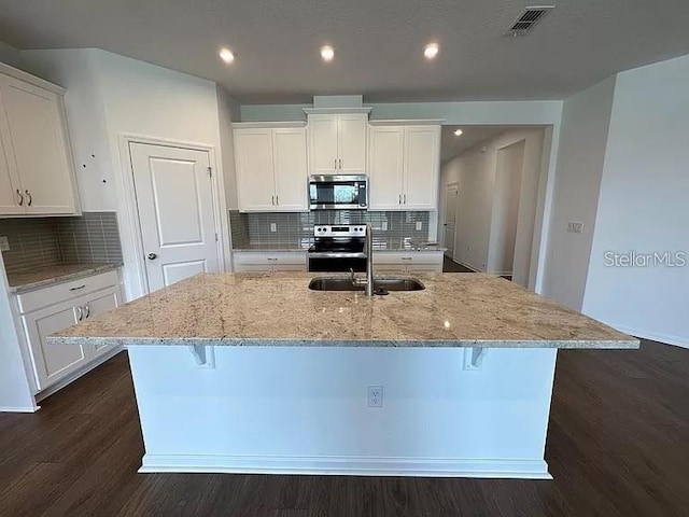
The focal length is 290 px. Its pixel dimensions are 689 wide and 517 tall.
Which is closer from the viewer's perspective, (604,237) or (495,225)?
(604,237)

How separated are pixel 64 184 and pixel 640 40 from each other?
521cm

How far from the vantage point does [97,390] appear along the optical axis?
2.39m

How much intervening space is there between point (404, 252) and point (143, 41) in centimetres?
332

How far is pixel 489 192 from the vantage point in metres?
5.98

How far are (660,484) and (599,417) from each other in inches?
19.9

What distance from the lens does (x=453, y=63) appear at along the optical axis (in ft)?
9.45

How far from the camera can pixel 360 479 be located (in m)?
1.59

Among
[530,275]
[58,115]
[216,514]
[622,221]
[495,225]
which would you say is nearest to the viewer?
[216,514]

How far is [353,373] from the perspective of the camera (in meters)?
1.54

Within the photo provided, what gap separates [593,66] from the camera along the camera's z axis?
2.95 m

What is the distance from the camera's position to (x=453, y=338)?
115 centimetres

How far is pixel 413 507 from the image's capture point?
1433mm

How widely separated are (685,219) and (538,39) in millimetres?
2403

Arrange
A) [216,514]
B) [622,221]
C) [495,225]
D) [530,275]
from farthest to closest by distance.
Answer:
[495,225] > [530,275] > [622,221] > [216,514]

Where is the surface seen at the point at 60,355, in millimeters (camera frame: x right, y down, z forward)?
(-2298, 789, 2359)

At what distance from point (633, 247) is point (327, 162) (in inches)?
143

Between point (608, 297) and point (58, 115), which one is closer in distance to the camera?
point (58, 115)

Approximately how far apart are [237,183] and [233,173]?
141mm

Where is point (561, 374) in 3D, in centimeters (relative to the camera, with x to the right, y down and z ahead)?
(192, 103, 258)

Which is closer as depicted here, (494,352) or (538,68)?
(494,352)

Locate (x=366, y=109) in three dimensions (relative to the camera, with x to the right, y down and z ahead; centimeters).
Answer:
(28, -186, 363)

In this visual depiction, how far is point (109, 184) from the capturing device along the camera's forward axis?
2.81 m
